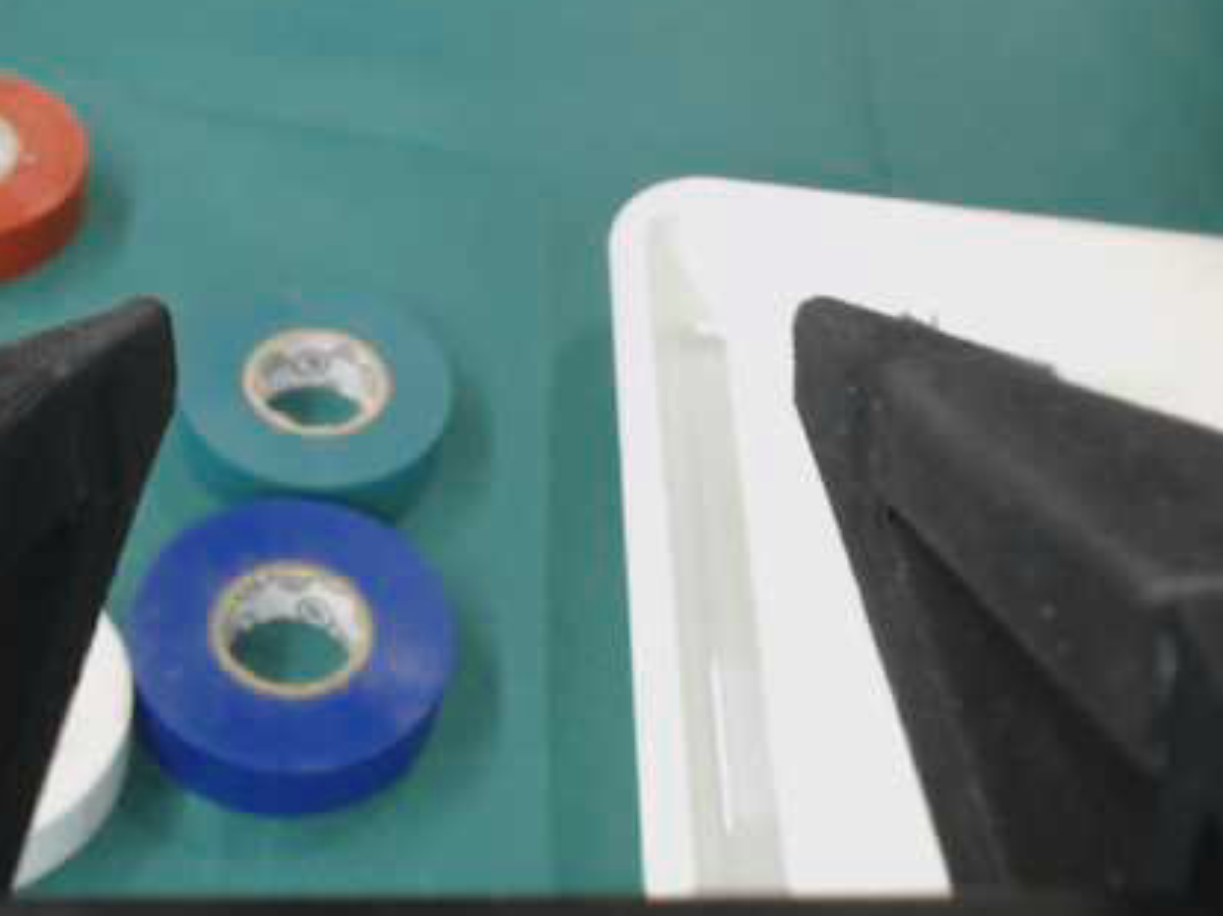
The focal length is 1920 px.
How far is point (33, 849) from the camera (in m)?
0.381
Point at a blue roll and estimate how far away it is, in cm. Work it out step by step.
Position in the image: (285, 749)
Edges: (131, 657), (453, 657)
Span in pixels = 453 − 131 = 322 px
Real span ≈ 7.0 cm
Depth = focal length × real span / span in pixels = 1920 × 7.0 / 322 = 41.7 cm
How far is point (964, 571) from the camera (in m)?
0.115
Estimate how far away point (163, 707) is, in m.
0.405
